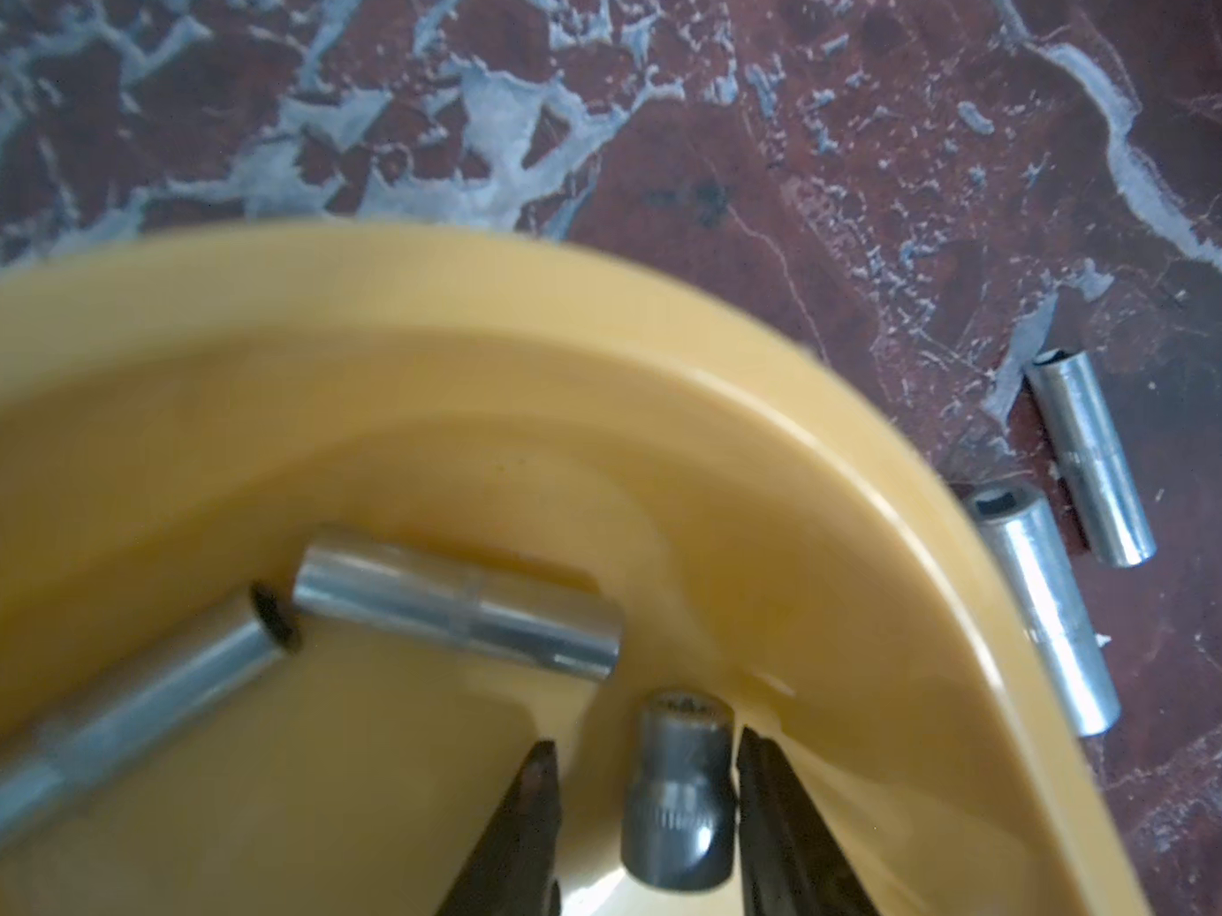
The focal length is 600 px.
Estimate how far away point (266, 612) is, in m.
0.08
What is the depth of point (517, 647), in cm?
8.8
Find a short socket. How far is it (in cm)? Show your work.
Location: (672, 806)
Endpoints: (627, 791), (734, 793)
Apparent span = √((734 − 627)² + (793 − 791)²) = 107 px
Real span ≈ 1.6 cm
Depth = focal length × real span ÷ apparent span = 600 × 1.6 ÷ 107 = 9.0 cm
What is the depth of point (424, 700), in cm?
9.1
